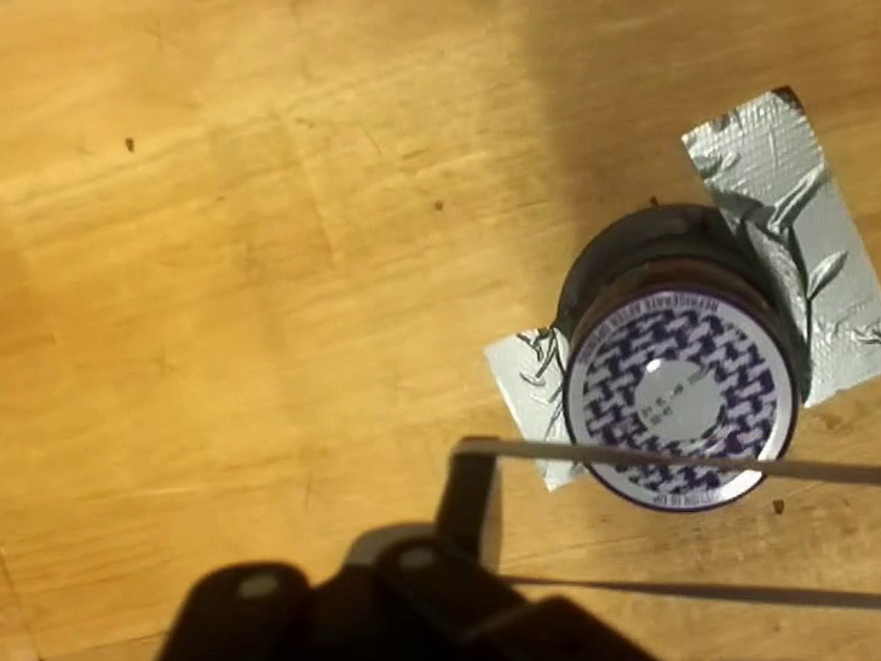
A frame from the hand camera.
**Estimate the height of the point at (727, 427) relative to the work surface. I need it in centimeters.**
Its height is 13 centimetres.

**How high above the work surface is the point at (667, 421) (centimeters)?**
It's 13 centimetres up.

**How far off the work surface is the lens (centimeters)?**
It's 38 centimetres up.

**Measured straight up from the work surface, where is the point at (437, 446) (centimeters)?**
It's 0 centimetres up.

